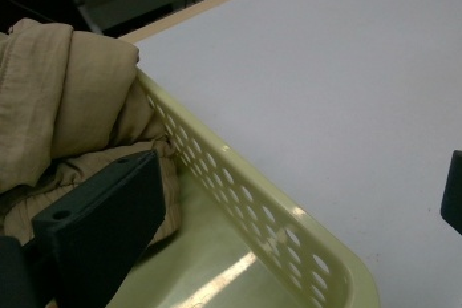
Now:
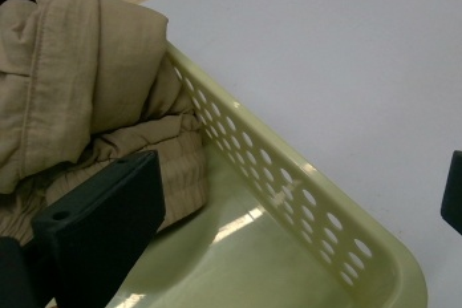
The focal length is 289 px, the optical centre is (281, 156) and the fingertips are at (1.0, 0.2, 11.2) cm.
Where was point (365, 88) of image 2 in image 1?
[343, 115]
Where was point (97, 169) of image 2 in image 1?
[60, 193]
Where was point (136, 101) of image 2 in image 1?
[102, 126]
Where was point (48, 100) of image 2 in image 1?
[8, 122]
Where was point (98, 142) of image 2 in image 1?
[61, 166]
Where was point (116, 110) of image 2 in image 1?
[80, 134]
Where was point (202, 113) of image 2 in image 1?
[175, 139]
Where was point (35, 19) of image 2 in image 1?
[2, 47]
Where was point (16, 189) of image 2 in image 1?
out of view
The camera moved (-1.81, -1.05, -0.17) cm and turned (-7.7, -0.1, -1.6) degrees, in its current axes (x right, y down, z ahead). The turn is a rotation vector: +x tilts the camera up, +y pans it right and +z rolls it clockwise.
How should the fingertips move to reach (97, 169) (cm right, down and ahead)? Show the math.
Same point in image 1: (60, 193)
Lens distortion: small
Corrected for the turn = (60, 193) rotated by (7.7, 0.1, 1.6) degrees = (62, 148)
Parallax in x = 62 - 97 = -35 px
Pixels from centre = 62 - 281 = -219 px
Depth = (focal length * move right - pixels from centre * move ahead) / parallax = (289 * (-1.81) - (-219) * (-0.17)) / (-35) = (-523.09 - 37.23) / (-35) = -560.32 / (-35) = 16.0 cm
Right of the camera = (x - centre x) * depth / focal length = (97 - 281) * 16.0 / 289 = -10.2 cm
Down from the camera = (y - centre y) * depth / focal length = (169 - 156) * 16.0 / 289 = 0.7 cm
From the fingertips = (right, down, depth) - fingertips = (-10.2, 0.7, 16.0) - (1.0, 0.2, 11.2) = (-11.2, 0.5, 4.8) cm
Between the fingers? no
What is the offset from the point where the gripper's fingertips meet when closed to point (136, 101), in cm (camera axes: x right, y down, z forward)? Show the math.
Same point in image 1: (102, 126)
Lens distortion: small
Corrected for the turn = (102, 126) rotated by (7.7, 0.1, 1.6) degrees = (100, 81)
Parallax in x = 100 - 136 = -36 px
Pixels from centre = 100 - 281 = -181 px
Depth = (focal length * move right - pixels from centre * move ahead) / parallax = (289 * (-1.81) - (-181) * (-0.17)) / (-36) = (-523.09 - 30.77) / (-36) = -553.86 / (-36) = 15.4 cm
Right of the camera = (x - centre x) * depth / focal length = (136 - 281) * 15.4 / 289 = -7.7 cm
Down from the camera = (y - centre y) * depth / focal length = (101 - 156) * 15.4 / 289 = -2.9 cm
From the fingertips = (right, down, depth) - fingertips = (-7.7, -2.9, 15.4) - (1.0, 0.2, 11.2) = (-8.7, -3.1, 4.2) cm
Between the fingers? no
